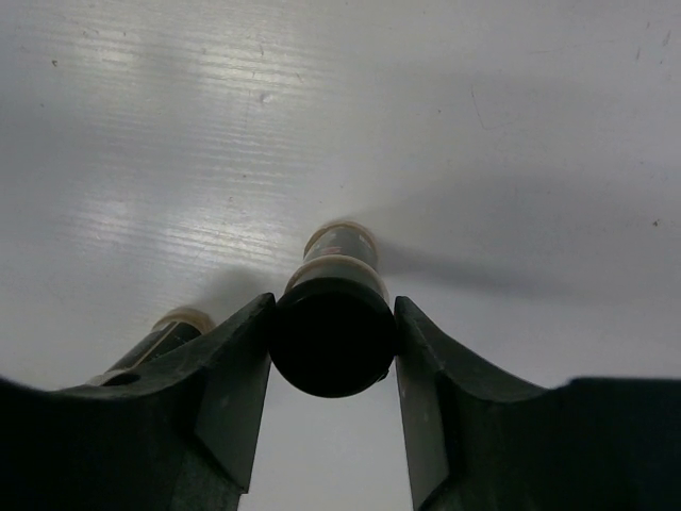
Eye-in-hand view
How far off is the point at 629,309 from the point at 201,241 (m)? Format: JSON
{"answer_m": 0.238}
How far off is the point at 585,122 from the point at 564,46 (m)? Format: JSON
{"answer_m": 0.038}
How far off is the point at 22,162 from the point at 99,220 (m)? Format: JSON
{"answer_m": 0.048}
The point at 564,46 — depth (m)? Format: JSON
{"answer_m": 0.196}
